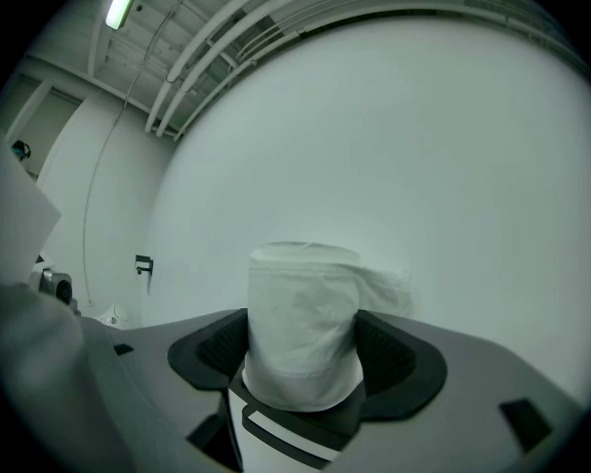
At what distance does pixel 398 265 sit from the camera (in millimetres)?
120

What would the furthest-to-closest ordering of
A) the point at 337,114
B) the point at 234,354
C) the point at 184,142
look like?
the point at 184,142
the point at 337,114
the point at 234,354

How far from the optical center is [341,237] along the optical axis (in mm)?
157

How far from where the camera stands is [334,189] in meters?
0.175

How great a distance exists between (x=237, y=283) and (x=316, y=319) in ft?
0.639

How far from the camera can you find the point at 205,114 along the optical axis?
39.95 inches

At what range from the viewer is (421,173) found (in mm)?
122

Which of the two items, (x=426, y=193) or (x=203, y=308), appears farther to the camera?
(x=203, y=308)

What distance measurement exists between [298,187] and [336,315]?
174mm

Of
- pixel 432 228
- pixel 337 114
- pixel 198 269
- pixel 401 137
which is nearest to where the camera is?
pixel 432 228

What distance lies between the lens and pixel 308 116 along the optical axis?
0.235 meters

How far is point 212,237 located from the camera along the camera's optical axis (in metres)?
0.304

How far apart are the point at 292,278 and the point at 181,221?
0.568m

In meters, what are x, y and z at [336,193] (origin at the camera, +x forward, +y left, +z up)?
(0.172, -0.050, 0.053)

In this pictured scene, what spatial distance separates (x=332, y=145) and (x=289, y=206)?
0.110m

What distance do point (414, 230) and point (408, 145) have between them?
0.352ft

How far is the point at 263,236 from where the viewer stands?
8.64 inches

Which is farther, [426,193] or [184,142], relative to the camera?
[184,142]

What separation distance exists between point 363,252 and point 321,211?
7.0 cm

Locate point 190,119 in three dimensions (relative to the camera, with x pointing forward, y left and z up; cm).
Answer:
(118.8, 117.4, 130.4)

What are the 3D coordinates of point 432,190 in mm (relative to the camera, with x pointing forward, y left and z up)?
(114, -140, 48)

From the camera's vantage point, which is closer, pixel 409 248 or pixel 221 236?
pixel 409 248

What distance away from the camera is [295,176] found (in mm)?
214
